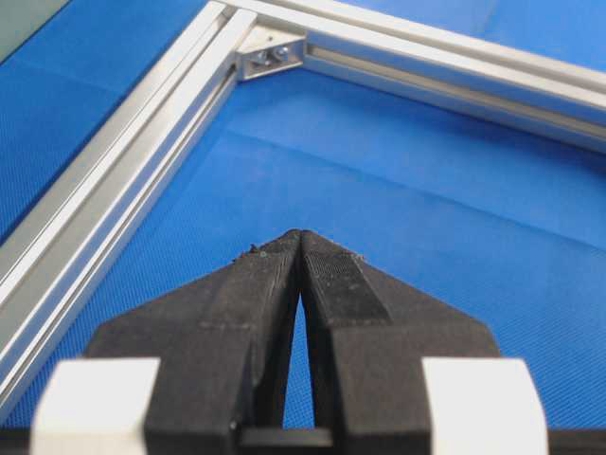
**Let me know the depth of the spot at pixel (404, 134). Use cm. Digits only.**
31.1

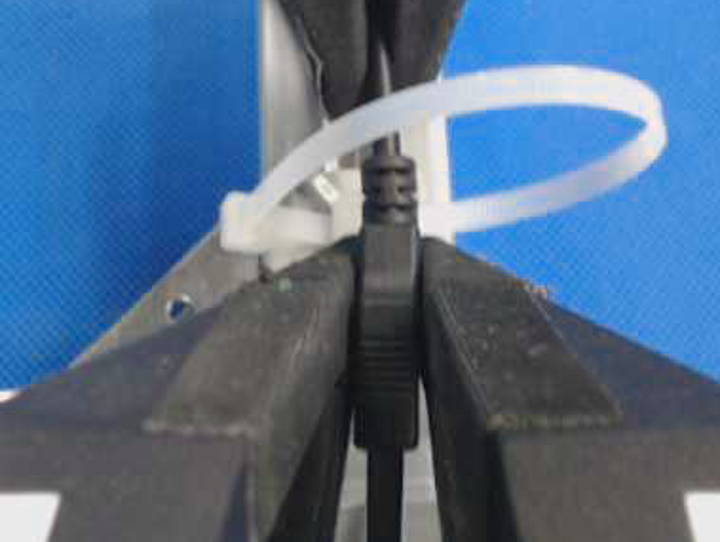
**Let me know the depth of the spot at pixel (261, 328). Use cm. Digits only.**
10.5

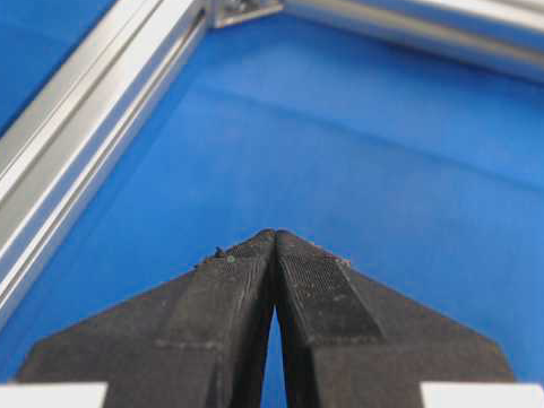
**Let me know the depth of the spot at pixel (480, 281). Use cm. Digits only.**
25.9

